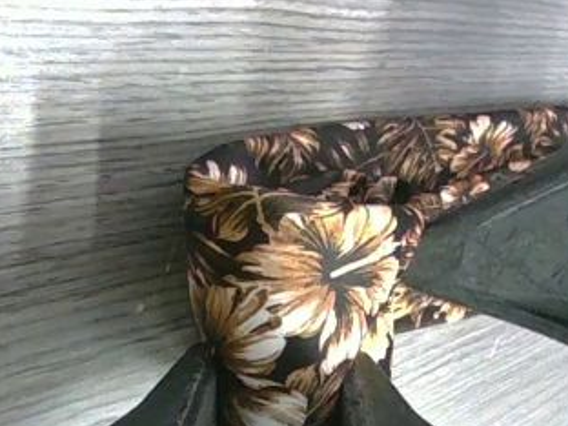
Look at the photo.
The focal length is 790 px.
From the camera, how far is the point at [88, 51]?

about 12.5cm

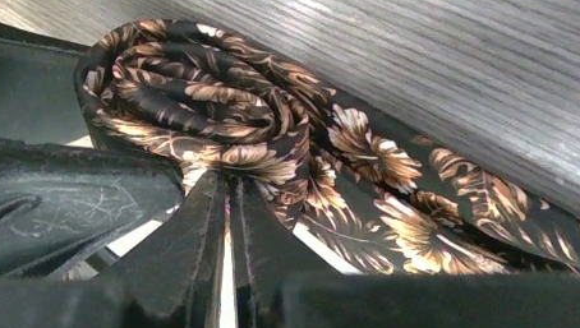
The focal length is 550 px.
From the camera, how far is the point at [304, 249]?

about 9.4cm

